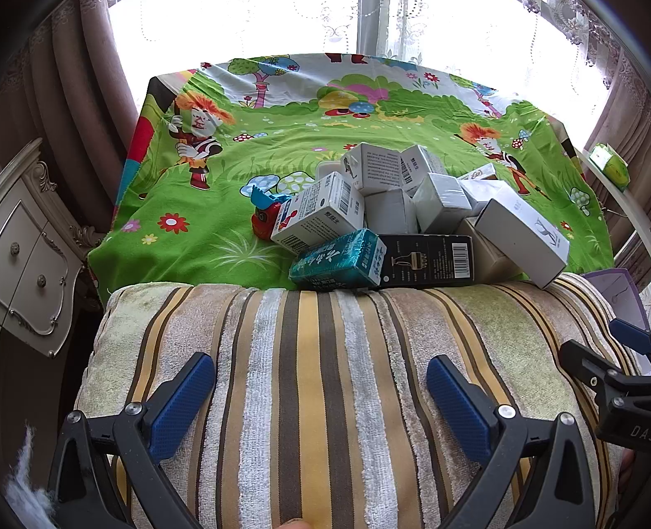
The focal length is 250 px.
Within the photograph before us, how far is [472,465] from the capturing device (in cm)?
5.9

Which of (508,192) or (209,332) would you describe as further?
(508,192)

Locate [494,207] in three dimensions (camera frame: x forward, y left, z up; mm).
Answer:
(166, -133, 47)

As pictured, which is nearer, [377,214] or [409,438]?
[409,438]

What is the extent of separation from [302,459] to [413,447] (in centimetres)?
4.0

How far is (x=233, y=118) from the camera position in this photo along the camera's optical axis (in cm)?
41.2

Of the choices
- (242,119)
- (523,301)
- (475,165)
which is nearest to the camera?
(523,301)

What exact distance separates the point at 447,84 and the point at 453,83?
26mm

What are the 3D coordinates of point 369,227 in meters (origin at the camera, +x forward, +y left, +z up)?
(0.209, -0.036, 0.031)

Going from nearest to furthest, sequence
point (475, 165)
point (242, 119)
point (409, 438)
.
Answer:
1. point (409, 438)
2. point (475, 165)
3. point (242, 119)

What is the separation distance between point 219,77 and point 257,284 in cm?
52.8

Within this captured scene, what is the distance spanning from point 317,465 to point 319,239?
0.159 m

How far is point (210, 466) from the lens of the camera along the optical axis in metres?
0.063

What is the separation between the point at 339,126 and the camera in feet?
1.436

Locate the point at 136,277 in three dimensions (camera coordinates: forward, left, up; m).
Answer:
(0.194, 0.180, -0.009)

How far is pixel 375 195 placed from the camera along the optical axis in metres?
0.208

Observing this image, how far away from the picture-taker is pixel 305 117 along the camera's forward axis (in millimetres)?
458

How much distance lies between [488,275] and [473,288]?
3.7 cm

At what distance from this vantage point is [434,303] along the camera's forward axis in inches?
5.43

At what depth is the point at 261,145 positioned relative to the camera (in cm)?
37.5

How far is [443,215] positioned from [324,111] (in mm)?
412

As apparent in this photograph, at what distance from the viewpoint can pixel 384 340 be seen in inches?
4.36

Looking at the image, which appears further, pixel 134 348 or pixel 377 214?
pixel 377 214
